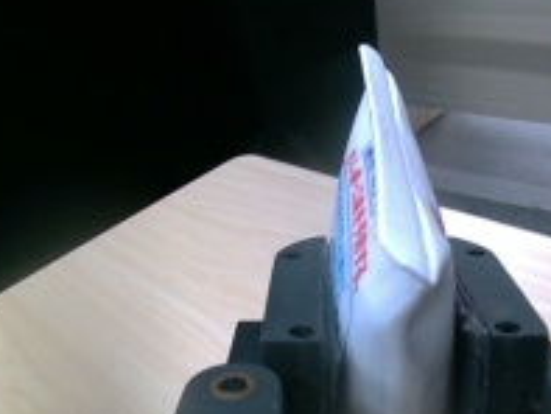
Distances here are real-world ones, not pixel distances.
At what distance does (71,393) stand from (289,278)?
16.13 inches

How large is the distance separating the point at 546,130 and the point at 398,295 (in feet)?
6.046

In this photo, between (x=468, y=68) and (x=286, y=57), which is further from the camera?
(x=468, y=68)

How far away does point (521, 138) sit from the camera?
1804mm

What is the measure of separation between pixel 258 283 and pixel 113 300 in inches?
5.19

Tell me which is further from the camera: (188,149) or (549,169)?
(549,169)

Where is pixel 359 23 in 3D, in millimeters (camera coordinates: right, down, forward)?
(190, -405, 1371)

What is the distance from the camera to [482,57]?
154.1cm

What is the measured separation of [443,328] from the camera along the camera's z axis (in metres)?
0.076

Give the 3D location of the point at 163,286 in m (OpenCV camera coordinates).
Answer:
(-0.098, 0.071, 0.544)

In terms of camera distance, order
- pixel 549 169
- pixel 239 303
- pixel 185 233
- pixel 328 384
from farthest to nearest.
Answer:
pixel 549 169
pixel 185 233
pixel 239 303
pixel 328 384

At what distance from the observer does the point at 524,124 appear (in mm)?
1798

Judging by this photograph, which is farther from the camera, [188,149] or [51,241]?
[188,149]

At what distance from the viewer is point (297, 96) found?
4.664 feet

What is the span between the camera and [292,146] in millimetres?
1470

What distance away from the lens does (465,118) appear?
6.620 feet

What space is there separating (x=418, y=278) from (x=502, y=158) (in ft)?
6.249

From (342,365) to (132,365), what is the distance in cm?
41.3

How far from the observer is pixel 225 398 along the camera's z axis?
66 mm

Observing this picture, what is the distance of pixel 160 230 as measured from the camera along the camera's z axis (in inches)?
24.84

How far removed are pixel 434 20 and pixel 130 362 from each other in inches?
54.06

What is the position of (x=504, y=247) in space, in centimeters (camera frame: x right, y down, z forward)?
(18.7, 3.3, 48.0)

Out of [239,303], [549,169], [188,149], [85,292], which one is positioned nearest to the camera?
[239,303]
